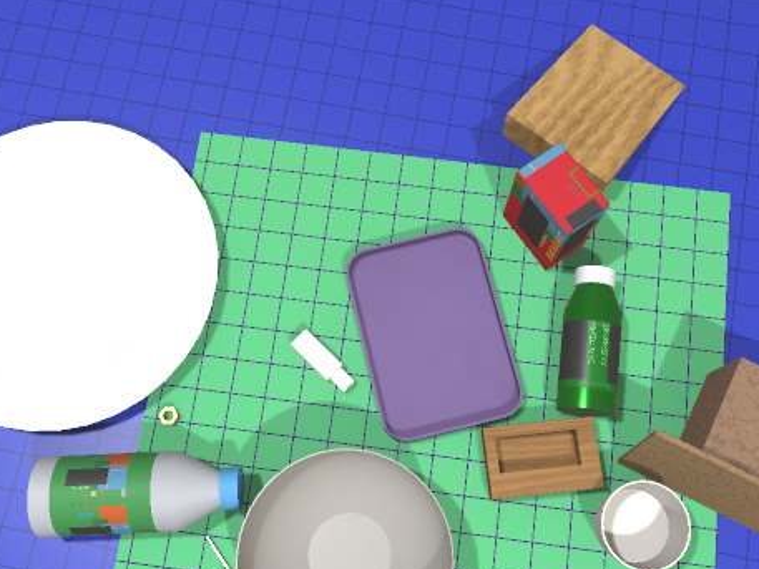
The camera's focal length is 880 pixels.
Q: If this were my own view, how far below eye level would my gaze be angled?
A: 75 degrees
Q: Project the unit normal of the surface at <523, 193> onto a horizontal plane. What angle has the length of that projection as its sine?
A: 89 degrees
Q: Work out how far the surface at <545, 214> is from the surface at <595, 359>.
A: 11.1 cm
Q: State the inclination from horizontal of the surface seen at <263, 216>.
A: 0 degrees
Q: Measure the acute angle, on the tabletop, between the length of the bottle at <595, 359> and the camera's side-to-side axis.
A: 83 degrees
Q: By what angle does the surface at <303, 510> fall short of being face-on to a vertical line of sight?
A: 39 degrees
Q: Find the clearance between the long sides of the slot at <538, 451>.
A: 2.6 cm
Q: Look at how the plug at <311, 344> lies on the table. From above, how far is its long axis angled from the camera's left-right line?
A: 45 degrees
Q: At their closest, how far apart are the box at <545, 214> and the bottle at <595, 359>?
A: 1.5 cm
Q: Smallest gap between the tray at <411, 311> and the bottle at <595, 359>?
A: 2.5 cm
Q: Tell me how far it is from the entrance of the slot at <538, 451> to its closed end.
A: 1.4 cm
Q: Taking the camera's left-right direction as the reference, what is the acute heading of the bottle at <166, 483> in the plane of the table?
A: 2 degrees
